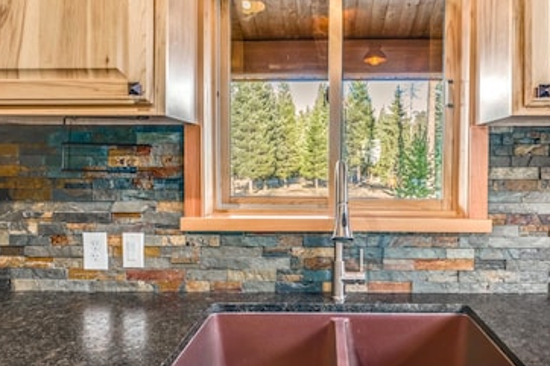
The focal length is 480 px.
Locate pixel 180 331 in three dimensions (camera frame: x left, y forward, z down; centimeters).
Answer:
(23, 125, 37)

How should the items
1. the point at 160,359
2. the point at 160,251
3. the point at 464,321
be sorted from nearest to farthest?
the point at 160,359 < the point at 464,321 < the point at 160,251

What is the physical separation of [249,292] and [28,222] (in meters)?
0.75

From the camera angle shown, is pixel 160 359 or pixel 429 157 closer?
pixel 160 359

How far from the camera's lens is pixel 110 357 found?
110 cm

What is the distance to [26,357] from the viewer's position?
1116 millimetres

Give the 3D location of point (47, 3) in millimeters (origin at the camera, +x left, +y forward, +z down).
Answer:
(552, 1243, -443)

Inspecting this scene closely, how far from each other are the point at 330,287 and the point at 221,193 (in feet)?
1.64

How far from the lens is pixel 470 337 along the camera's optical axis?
1307 millimetres

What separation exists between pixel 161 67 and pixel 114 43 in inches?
4.9

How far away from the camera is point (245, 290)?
5.19 feet

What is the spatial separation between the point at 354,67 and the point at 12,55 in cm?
100

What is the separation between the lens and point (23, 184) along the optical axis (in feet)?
5.42

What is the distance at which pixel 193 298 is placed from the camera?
1.53 m

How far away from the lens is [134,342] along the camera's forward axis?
1186 millimetres

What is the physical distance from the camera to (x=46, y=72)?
1255 millimetres

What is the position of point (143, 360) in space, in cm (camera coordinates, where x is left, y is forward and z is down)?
(28, 108, 38)

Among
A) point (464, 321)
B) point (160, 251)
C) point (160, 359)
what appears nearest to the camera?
point (160, 359)

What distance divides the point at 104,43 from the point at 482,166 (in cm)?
114

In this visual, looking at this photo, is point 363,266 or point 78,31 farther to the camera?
point 363,266

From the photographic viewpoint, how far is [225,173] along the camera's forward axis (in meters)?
1.71

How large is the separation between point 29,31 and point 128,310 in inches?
30.9
